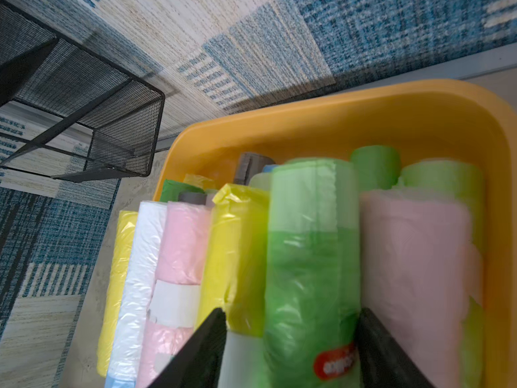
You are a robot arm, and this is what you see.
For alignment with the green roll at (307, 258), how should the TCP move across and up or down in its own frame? Right 0.6 cm and up 2.5 cm.
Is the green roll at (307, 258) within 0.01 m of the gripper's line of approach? No
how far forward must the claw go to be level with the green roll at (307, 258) Roughly 1.1 cm.
